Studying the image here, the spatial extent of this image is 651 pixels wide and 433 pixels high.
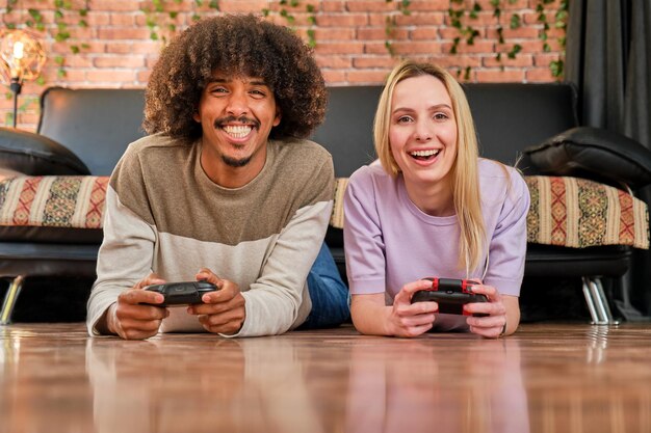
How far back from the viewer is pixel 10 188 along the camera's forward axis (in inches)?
107

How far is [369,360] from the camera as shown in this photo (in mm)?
1089

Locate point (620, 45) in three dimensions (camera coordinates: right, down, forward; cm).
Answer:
(126, -73, 361)

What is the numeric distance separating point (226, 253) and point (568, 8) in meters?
2.88

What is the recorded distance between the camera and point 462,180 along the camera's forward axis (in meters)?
1.77

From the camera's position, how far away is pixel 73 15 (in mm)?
4352

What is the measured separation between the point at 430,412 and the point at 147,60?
399 centimetres

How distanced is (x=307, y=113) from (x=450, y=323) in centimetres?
57

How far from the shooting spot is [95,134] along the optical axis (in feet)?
11.9

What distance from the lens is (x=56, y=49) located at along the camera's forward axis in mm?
4352

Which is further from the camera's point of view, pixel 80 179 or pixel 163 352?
pixel 80 179

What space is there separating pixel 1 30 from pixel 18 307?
1.76m

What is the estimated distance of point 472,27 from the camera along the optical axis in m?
4.26

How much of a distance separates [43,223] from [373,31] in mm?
2202

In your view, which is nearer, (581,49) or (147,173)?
(147,173)

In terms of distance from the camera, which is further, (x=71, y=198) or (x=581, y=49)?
(x=581, y=49)

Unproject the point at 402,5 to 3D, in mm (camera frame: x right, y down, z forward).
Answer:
(390, -1062, 4262)

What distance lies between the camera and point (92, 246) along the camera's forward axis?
273 cm

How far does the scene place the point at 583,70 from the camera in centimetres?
378

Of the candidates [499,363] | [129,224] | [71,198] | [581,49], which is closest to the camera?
[499,363]

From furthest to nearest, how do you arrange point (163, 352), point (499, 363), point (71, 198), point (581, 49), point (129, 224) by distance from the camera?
point (581, 49) > point (71, 198) > point (129, 224) > point (163, 352) > point (499, 363)

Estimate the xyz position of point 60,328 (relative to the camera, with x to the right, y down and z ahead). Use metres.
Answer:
(-0.71, 0.30, 2.28)

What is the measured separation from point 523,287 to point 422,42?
1.56 meters
